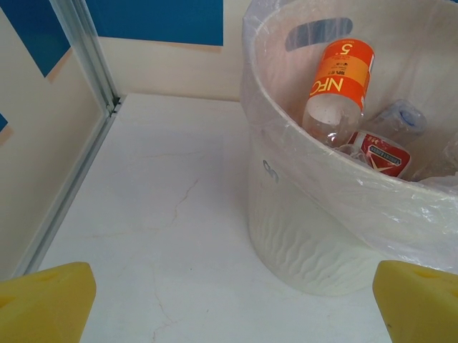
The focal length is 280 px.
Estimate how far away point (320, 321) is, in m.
0.375
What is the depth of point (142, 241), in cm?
43.8
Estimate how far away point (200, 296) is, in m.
0.391
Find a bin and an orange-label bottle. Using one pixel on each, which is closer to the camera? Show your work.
Bin: pixel (339, 244), depth ≈ 23.1 cm
Orange-label bottle: pixel (347, 60), depth ≈ 29.1 cm
Compare the depths: 23.1 < 29.1
Closer to the camera: bin
